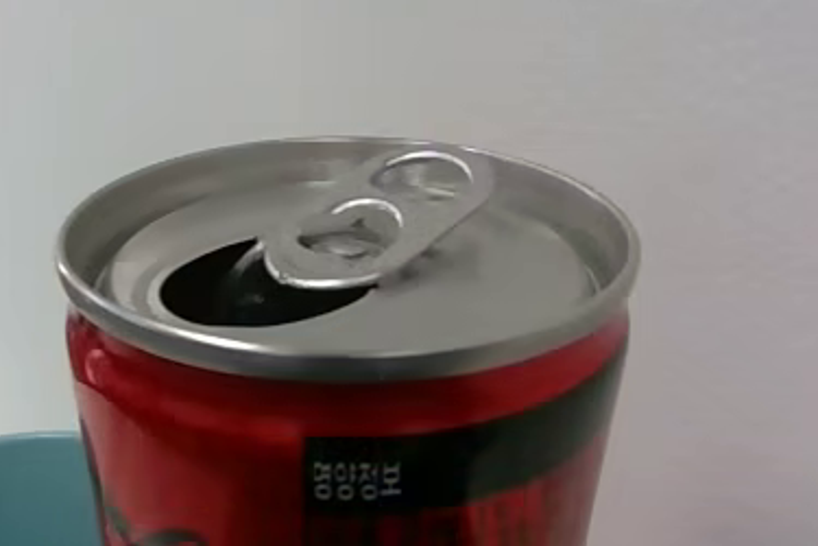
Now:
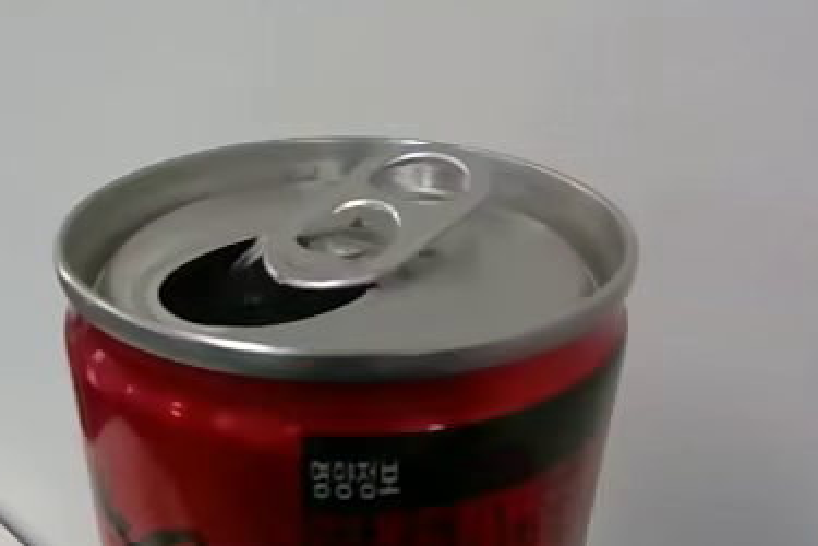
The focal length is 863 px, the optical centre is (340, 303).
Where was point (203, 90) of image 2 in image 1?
out of view
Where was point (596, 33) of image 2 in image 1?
[107, 53]
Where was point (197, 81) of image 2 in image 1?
out of view
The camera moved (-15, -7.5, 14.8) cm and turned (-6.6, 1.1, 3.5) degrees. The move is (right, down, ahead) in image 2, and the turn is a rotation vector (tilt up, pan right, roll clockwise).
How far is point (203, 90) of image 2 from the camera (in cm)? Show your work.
Same point in image 1: out of view, so can't triangulate
Depth by eye ≈ 25.0 cm
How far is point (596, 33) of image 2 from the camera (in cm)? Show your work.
Same point in image 1: (107, 53)
Lens distortion: small
Without the rotation = (107, 53) rotated by (6.6, -1.1, -3.5) degrees = (61, -45)
Shift in x = 61 − 596 = -535 px
Pixels from centre = 61 − 340 = -279 px
Depth = (focal length × move right − pixels from centre × move ahead) / shift = (863 × (-15) − (-279) × 14.8) / (-535) = (-12945 − (-4129.2)) / (-535) = -8815.8 / (-535) = 16.5 cm
